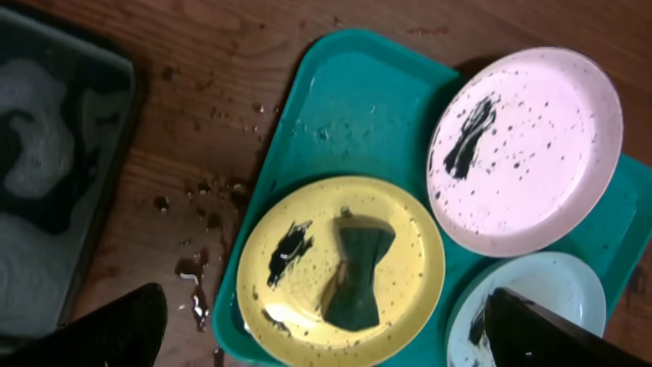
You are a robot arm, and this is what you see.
Input: Quick check: the white plate at x=507, y=205 wider than 80 millimeters? Yes or no?
Output: yes
Input: Give me the range from the camera to the turquoise tray. Measure in mm.
Output: approximately 281 millimeters
